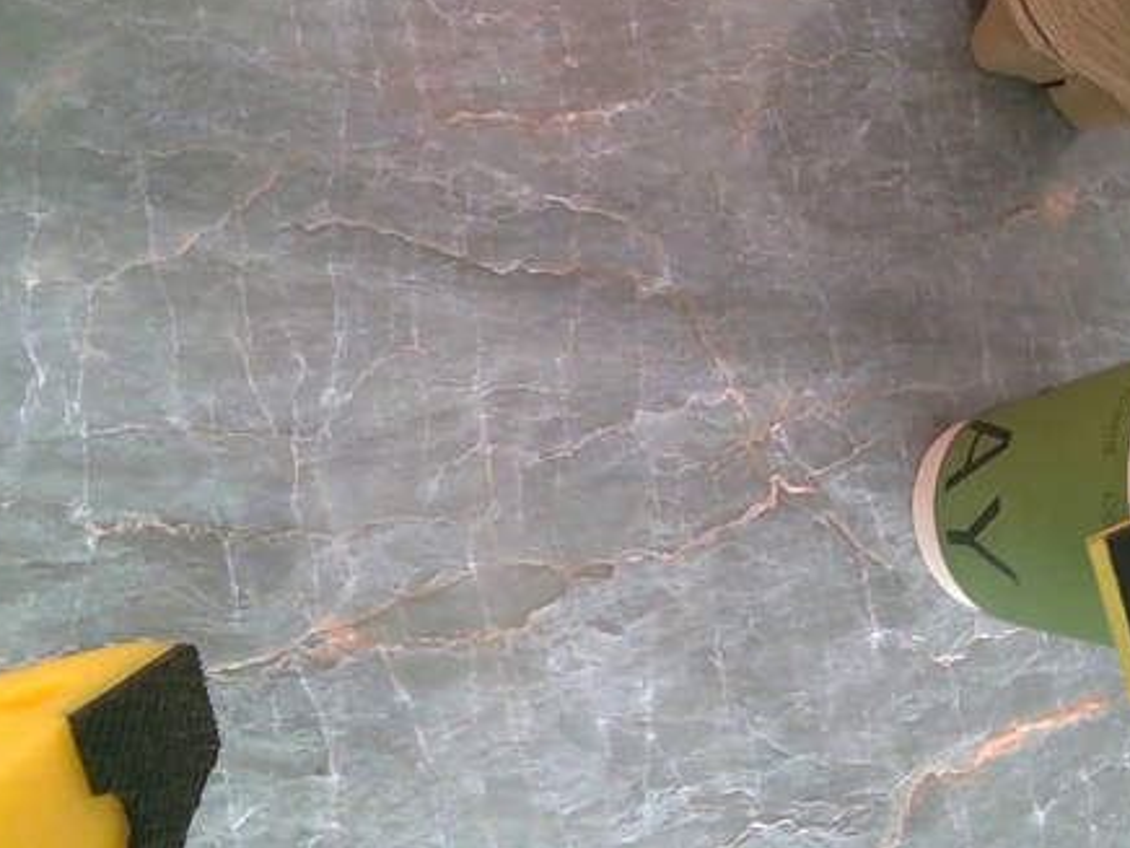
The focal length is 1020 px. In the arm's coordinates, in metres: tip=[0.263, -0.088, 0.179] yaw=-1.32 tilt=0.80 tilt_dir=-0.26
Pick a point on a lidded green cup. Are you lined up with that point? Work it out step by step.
Lidded green cup: pixel (1056, 504)
Going straight down, the gripper lands at: (393, 612)
Error right in the picture ≈ 0.146 m
Error up in the picture ≈ 0.023 m
Picture right, in the arm's axes = (cos(yaw), sin(yaw)) = (cos(-1.32), sin(-1.32)) = (0.248, -0.969)
Picture up, in the arm's axes = (-sin(yaw), cos(yaw)) = (0.969, 0.248)
Move = error right · picture right + error up · picture up = 0.146 · (0.248, -0.969) + 0.023 · (0.969, 0.248) = (0.058, -0.136) m
Goal = tip + move = (0.263, -0.088) + (0.058, -0.136) = (0.321, -0.224) m
Distance to move = √(0.058² + (-0.136)²) = 0.148 m
Lined up (within 0.02 m)? 0.148 ≥ 0.02, so no
